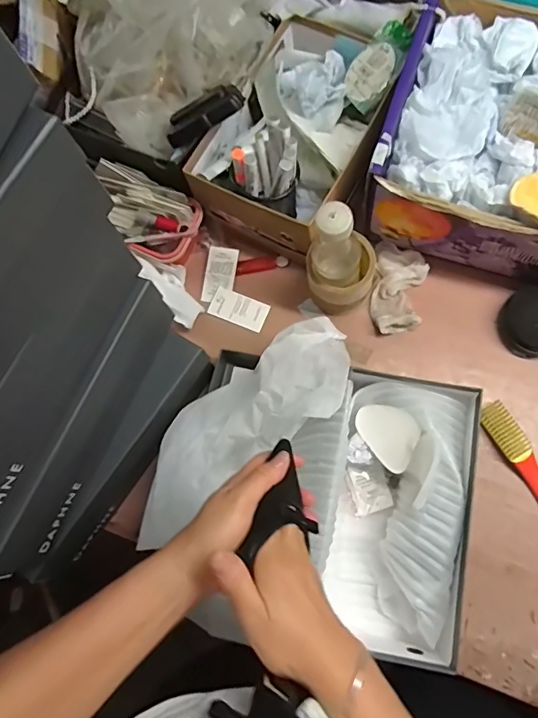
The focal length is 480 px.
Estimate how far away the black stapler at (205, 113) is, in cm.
61.0
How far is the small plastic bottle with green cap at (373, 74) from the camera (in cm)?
66.6
